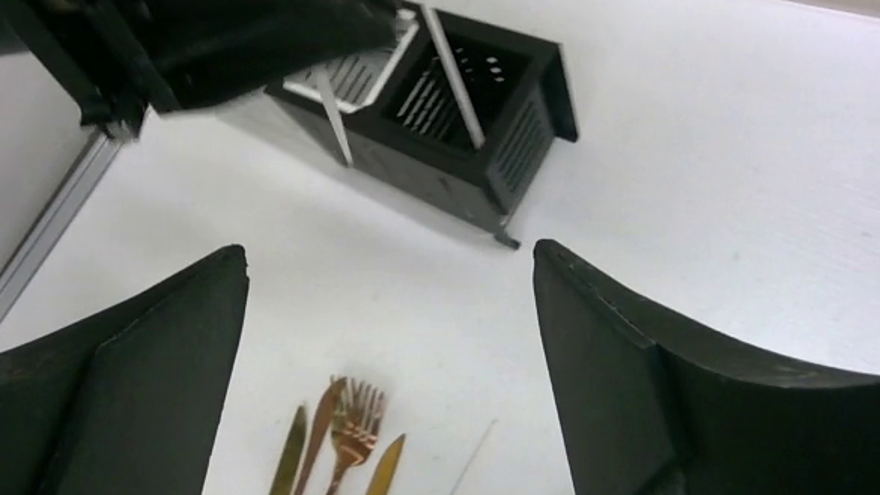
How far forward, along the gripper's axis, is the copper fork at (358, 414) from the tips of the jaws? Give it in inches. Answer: 2.8 in ahead.
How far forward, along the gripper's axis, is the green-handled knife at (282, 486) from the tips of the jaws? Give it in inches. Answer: 1.1 in ahead.
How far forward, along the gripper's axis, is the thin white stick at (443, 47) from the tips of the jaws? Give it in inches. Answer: 9.8 in ahead.
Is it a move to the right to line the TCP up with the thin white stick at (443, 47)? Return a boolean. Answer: true
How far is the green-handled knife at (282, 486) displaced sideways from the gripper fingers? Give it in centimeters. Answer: 9.2 cm left, more or less.
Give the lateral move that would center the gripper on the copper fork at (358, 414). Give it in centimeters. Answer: It's 3.4 cm left.
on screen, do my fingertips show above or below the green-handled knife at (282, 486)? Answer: The fingertips appear above the green-handled knife at (282, 486) in the picture.
